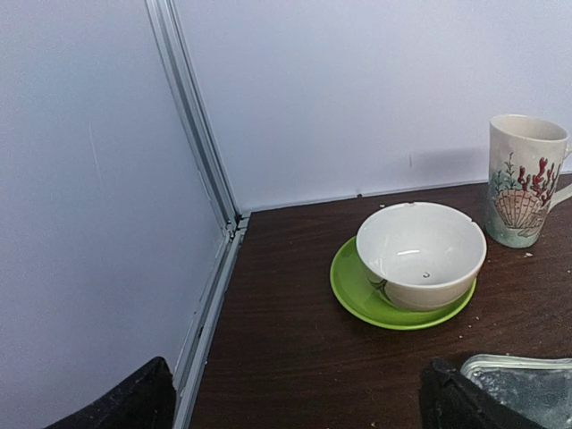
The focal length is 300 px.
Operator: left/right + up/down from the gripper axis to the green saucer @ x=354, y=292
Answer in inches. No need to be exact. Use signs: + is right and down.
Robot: (2, 4)
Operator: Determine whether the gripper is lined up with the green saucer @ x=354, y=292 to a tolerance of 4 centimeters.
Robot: No
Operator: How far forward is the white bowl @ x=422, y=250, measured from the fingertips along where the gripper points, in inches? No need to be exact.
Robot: 8
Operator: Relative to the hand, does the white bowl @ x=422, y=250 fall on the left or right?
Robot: right
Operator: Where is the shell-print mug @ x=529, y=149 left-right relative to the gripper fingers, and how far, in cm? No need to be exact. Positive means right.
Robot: 22
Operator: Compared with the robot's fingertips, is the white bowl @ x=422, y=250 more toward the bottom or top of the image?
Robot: Top
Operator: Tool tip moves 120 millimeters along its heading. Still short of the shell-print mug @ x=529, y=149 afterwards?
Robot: Yes
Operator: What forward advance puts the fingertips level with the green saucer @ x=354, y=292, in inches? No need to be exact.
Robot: 7
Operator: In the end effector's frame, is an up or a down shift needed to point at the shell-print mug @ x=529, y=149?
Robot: up
